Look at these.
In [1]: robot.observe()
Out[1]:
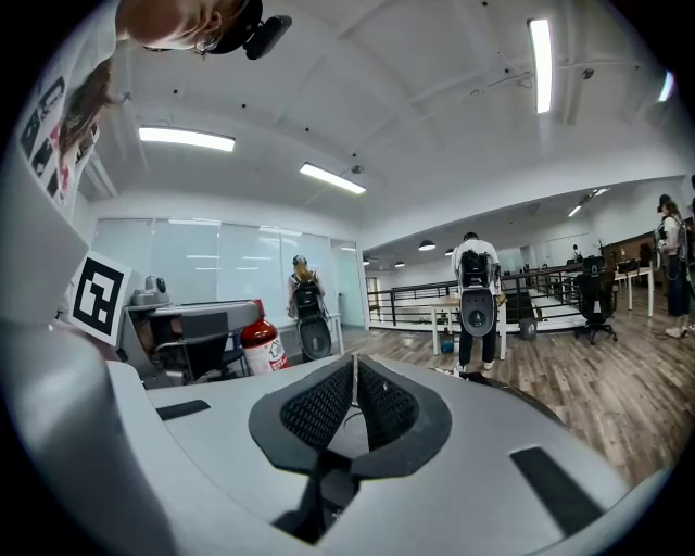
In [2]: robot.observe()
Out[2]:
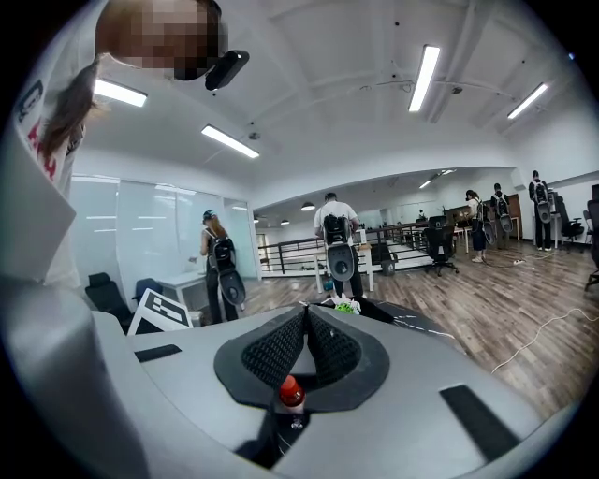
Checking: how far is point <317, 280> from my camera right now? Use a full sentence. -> The camera sees point <317, 280> at a depth of 8.0 feet.
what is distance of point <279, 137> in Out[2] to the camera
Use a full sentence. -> The distance from the camera to point <279, 137> in Out[2] is 10.1 feet.
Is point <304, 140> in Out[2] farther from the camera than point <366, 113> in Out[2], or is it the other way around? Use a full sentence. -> Out of point <304, 140> in Out[2] and point <366, 113> in Out[2], the one further from the camera is point <304, 140> in Out[2].
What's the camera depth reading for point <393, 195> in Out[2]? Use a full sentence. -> Seen from the camera, point <393, 195> in Out[2] lies at a depth of 14.7 feet.
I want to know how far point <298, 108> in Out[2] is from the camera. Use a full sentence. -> Point <298, 108> in Out[2] sits 7.6 feet from the camera.
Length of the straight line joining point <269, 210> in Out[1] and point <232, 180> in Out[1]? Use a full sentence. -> A straight line from point <269, 210> in Out[1] to point <232, 180> in Out[1] would be 3.0 feet long.
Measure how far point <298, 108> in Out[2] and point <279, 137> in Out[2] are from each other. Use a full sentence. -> Between point <298, 108> in Out[2] and point <279, 137> in Out[2], the distance is 3.1 feet.
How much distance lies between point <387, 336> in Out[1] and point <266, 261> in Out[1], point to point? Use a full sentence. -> Measured point to point, point <387, 336> in Out[1] and point <266, 261> in Out[1] are 9.3 feet apart.
